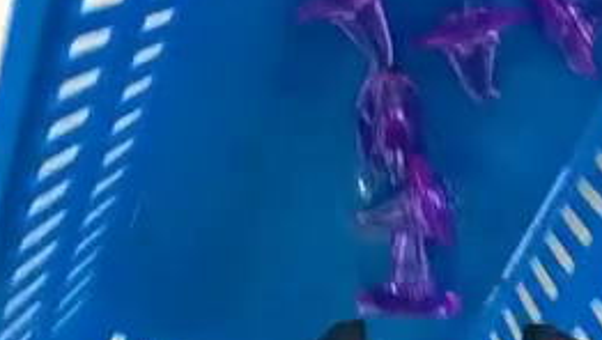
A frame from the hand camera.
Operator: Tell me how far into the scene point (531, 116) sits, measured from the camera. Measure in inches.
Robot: About 6 in from the camera.
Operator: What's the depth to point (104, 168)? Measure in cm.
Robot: 15 cm, roughly.
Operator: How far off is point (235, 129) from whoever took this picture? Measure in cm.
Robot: 16 cm, roughly.
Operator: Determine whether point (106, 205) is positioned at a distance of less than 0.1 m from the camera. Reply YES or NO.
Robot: NO
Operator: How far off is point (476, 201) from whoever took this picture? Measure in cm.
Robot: The depth is 16 cm.
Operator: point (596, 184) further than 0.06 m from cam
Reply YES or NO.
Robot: YES
